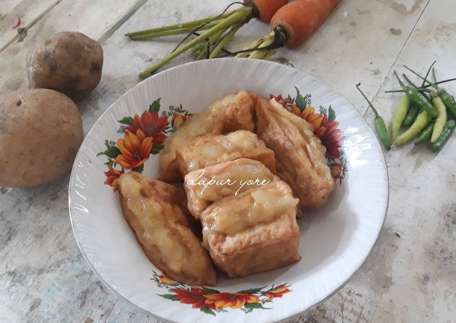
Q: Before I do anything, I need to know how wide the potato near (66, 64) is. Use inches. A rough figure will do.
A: 2 inches
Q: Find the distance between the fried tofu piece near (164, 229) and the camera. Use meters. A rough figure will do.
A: 0.39 meters
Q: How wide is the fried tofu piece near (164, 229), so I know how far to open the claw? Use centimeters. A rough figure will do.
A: 3 centimeters
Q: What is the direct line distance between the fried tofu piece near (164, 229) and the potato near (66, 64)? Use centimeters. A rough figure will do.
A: 18 centimeters
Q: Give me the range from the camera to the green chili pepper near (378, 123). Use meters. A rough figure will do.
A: 0.50 meters
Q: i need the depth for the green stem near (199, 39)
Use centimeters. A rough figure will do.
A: 55 centimeters
